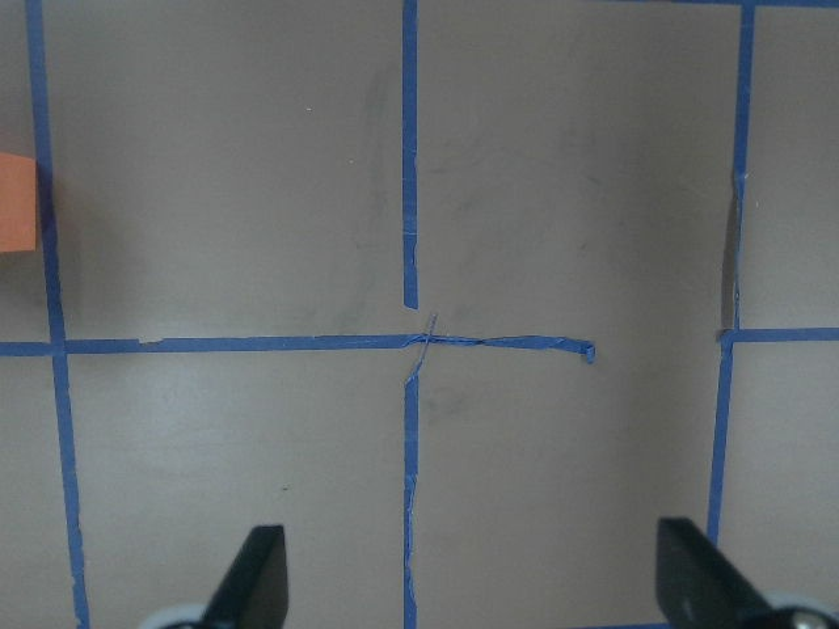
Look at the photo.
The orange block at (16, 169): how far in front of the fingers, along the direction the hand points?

Roughly 233mm ahead of the tips.

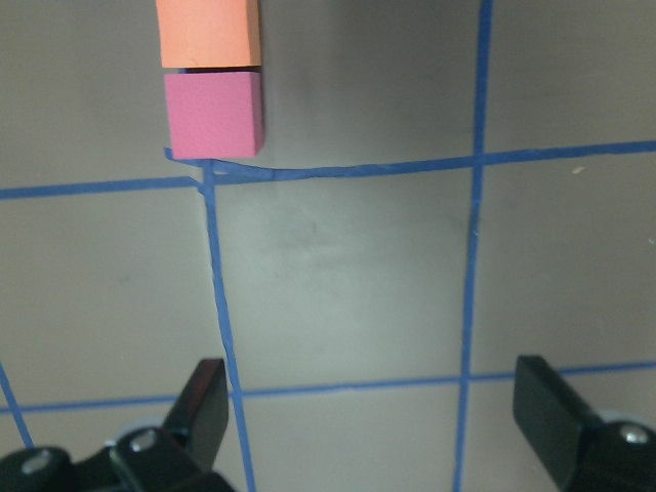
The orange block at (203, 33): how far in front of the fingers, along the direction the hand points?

Roughly 181mm ahead of the tips.

